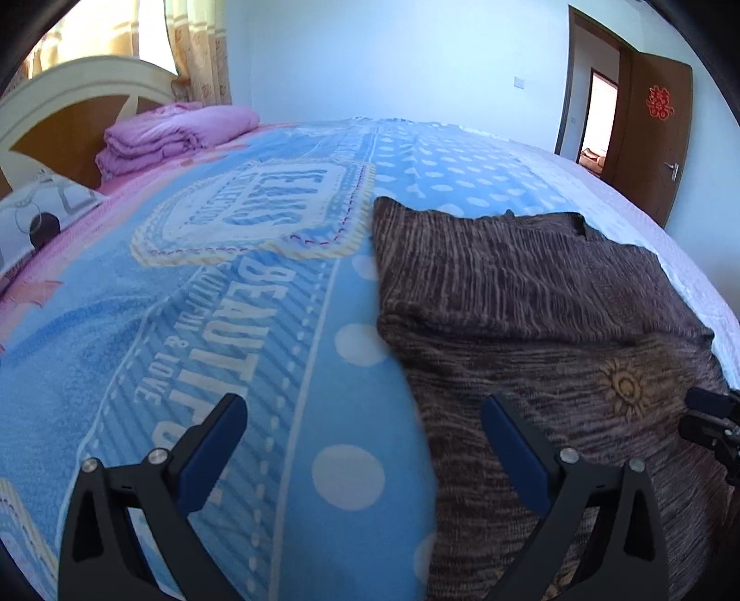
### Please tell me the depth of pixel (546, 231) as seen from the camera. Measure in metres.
Around 0.240 metres.

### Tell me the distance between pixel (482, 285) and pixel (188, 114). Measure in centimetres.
My estimate is 99.4 centimetres.

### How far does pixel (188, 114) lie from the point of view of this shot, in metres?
Around 0.615 metres.

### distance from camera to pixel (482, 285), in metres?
About 0.185 metres.

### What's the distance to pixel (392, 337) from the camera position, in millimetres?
About 146 millimetres from the camera.

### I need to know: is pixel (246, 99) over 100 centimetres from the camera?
yes

